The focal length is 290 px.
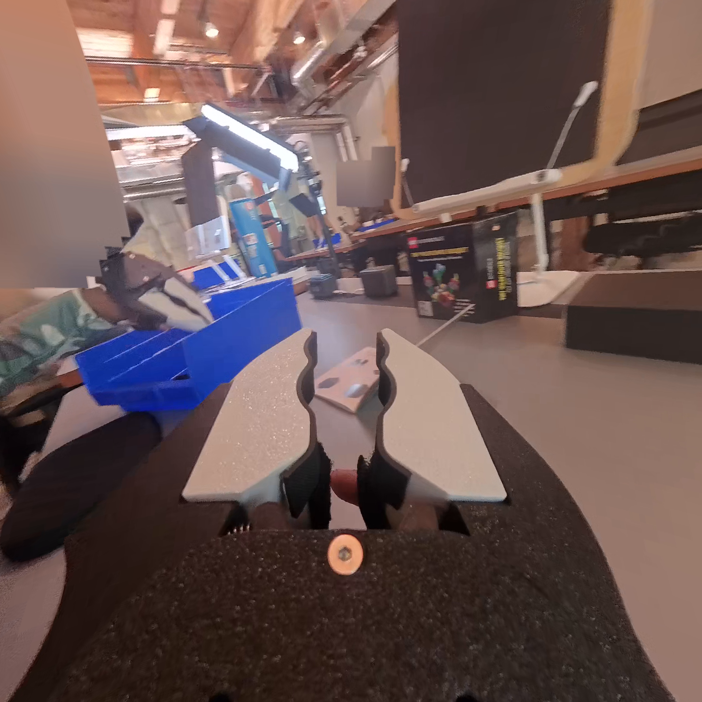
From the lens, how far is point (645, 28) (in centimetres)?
29.2

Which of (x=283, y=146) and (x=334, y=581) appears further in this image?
(x=283, y=146)

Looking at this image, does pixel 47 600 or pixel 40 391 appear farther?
pixel 40 391

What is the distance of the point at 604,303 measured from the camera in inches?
10.66

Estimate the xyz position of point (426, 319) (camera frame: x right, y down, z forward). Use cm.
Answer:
(12.2, -5.2, 47.7)

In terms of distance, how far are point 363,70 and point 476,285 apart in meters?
5.901

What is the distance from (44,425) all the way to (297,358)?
1211 millimetres

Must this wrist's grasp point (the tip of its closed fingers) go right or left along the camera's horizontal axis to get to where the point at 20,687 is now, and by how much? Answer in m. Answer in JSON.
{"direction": "left", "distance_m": 0.043}

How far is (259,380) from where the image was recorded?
0.311 feet

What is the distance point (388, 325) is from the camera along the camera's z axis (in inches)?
19.51

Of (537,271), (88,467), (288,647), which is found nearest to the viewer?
(288,647)

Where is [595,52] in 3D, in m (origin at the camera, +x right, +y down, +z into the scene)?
(0.264, -0.323, 0.318)

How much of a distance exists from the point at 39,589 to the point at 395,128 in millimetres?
709

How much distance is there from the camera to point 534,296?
1.429 feet

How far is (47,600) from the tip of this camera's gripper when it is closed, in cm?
27.4

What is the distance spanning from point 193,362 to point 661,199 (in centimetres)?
183.5

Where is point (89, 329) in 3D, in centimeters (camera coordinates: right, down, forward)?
(-35.5, -3.0, 40.0)

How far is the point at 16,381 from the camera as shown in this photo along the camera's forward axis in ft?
1.268

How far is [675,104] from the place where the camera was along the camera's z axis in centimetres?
147.7

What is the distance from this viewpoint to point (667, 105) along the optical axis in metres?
1.496

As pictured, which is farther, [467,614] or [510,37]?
[510,37]

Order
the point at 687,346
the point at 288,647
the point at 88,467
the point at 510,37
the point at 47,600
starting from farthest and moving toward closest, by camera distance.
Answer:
the point at 510,37, the point at 88,467, the point at 687,346, the point at 47,600, the point at 288,647

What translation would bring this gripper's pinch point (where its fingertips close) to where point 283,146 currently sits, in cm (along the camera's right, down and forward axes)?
(-20.2, -60.4, 73.8)

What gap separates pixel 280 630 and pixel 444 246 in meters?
0.422

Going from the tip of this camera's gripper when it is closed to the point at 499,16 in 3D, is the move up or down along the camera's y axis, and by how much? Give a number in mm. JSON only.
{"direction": "up", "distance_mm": 418}

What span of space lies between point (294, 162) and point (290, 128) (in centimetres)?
513.6

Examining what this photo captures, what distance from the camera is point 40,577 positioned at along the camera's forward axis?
0.710ft
